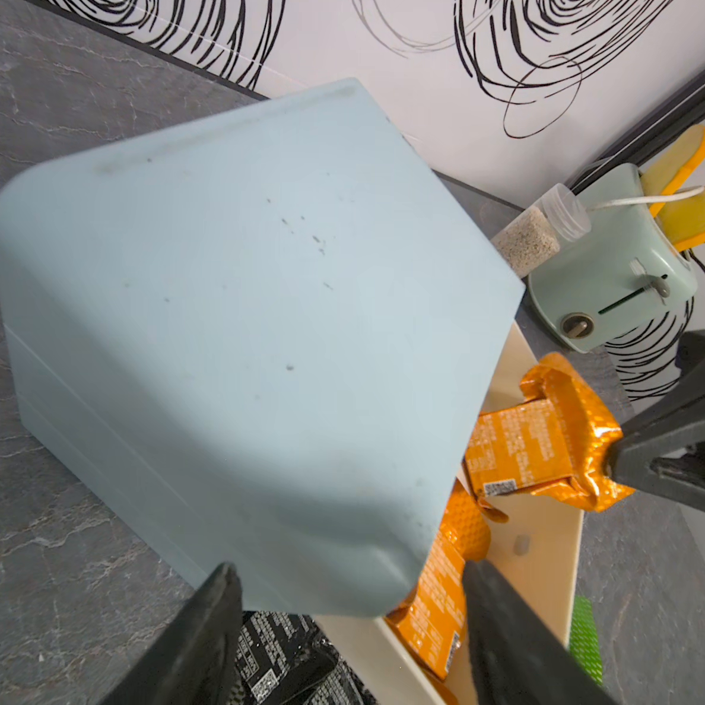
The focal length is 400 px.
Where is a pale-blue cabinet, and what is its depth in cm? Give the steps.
Position in the image: (249, 302)
Edges: (103, 146), (430, 543)
Apparent size = √((430 - 103)² + (543 - 146)²) = 514 px
Physical size ≈ 12.8 cm
Distance = focal length · physical size / apparent size = 400 · 12.8 / 514 = 10.0 cm
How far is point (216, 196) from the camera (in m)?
0.114
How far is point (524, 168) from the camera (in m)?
0.703
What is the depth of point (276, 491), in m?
0.099
